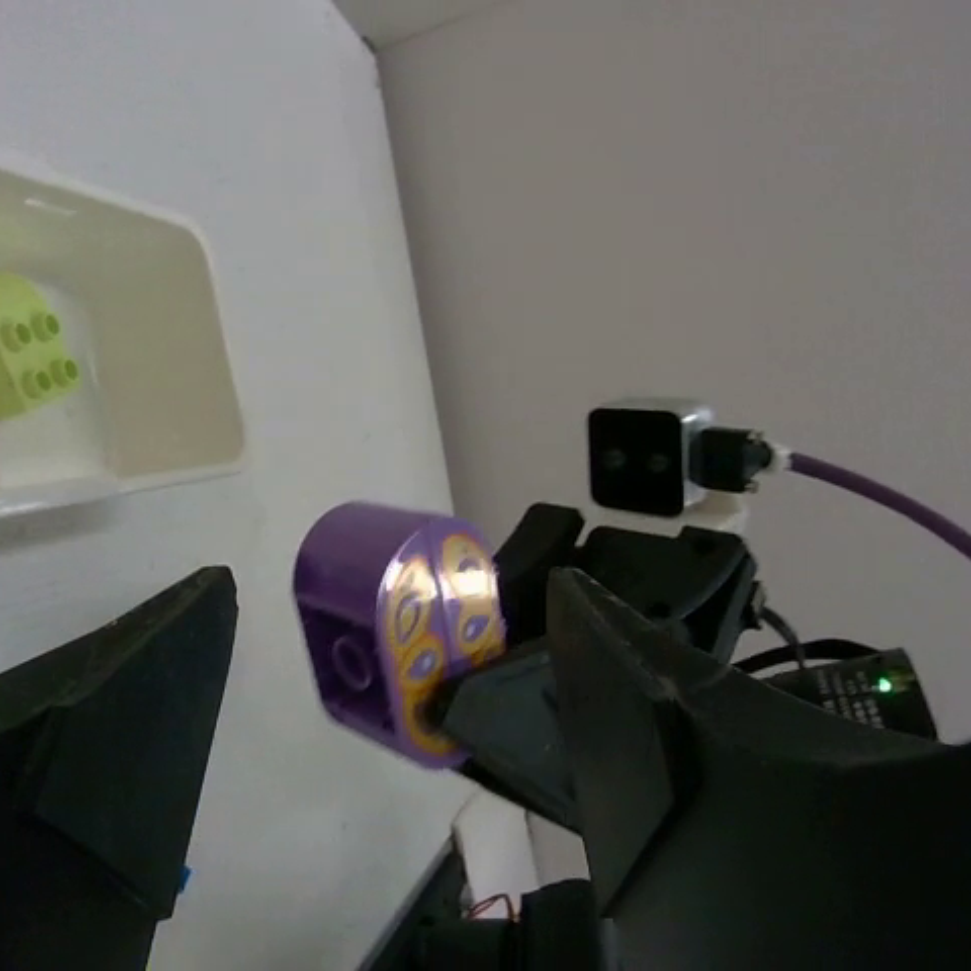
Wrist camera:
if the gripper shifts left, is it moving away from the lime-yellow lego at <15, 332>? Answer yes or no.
no
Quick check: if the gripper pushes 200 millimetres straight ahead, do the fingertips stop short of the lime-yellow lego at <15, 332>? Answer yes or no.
no
